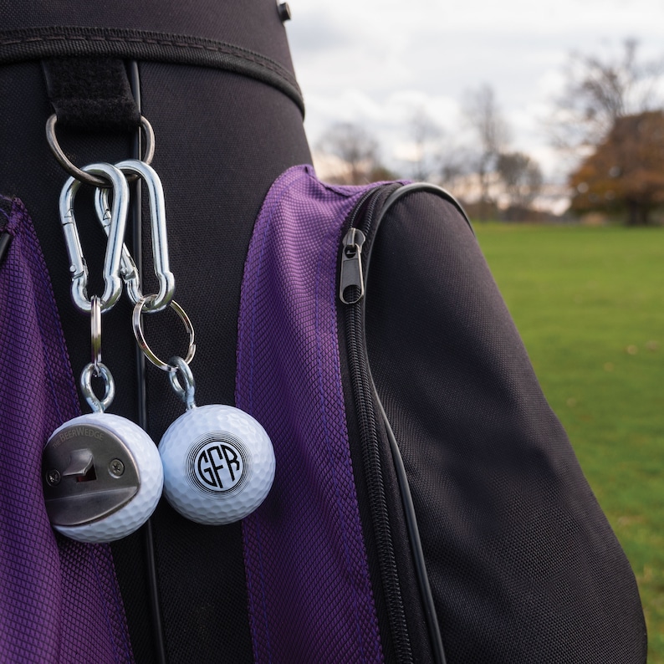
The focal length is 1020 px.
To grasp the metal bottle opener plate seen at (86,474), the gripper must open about 0.036 metres.
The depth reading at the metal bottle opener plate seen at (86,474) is 0.351 metres.
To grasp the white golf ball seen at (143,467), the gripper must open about 0.043 metres.
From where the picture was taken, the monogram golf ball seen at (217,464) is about 0.365 metres away.
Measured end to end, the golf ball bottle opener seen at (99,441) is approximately 0.129 metres.
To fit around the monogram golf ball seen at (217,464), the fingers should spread 0.043 metres.
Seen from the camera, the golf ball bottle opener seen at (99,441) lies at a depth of 0.350 metres.
